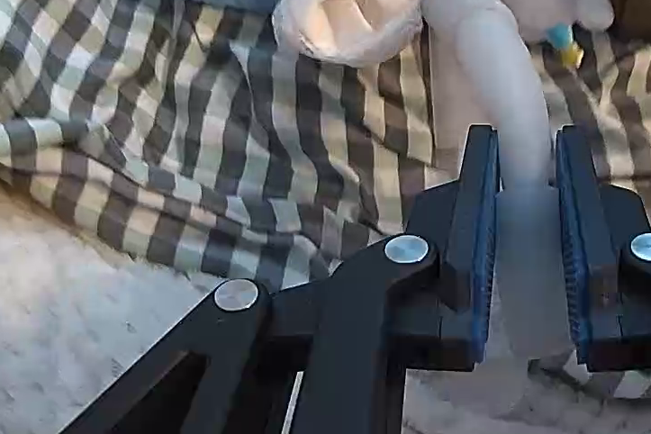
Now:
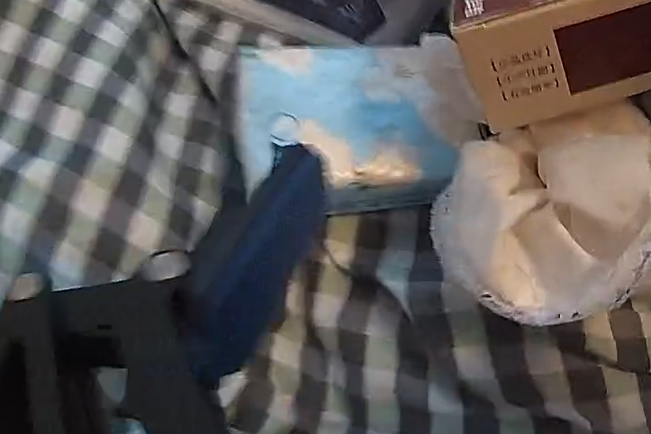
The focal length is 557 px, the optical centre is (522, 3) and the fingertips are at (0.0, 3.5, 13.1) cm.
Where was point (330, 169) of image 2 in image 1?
out of view
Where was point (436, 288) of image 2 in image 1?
[269, 58]
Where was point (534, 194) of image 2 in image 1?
out of view
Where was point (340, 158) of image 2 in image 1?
out of view
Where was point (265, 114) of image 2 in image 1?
out of view
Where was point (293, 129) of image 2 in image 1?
out of view
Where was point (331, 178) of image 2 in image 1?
out of view
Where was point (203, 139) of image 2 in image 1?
out of view
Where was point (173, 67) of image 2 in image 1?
out of view
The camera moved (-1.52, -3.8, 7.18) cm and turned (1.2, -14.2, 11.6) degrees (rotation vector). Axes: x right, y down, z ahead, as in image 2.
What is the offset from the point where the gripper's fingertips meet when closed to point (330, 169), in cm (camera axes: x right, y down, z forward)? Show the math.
Match in image 1: out of view, so can't triangulate
Depth ≈ 14.0 cm
Right of the camera ≈ -5.2 cm
Down from the camera ≈ 4.5 cm
Offset = (right, down, depth) − fingertips = (-5.2, 4.5, 14.0) − (0.0, 3.5, 13.1) = (-5.2, 1.0, 0.9) cm
Between the fingers? no
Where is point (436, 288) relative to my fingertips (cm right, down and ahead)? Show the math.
Match in image 1: (269, 58)
Lens distortion: too large to triangulate
Depth ≈ 13.6 cm
Right of the camera ≈ -2.3 cm
Down from the camera ≈ 7.7 cm
Offset = (right, down, depth) − fingertips = (-2.3, 7.7, 13.6) − (0.0, 3.5, 13.1) = (-2.3, 4.2, 0.5) cm
Between the fingers? no
